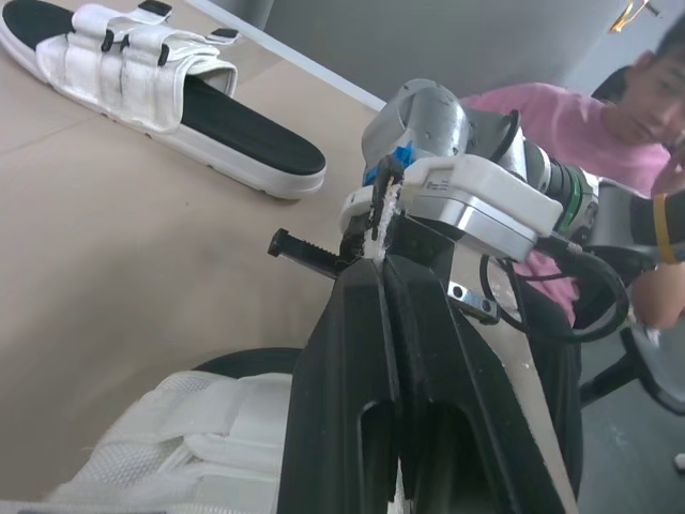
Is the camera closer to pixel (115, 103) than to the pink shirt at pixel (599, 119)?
Yes.
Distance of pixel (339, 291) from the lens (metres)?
0.075m.
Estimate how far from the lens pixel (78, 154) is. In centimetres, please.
27.4cm.
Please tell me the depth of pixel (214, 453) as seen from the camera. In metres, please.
0.137m.
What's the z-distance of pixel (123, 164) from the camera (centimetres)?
28.8cm.
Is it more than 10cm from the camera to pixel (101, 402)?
Yes.
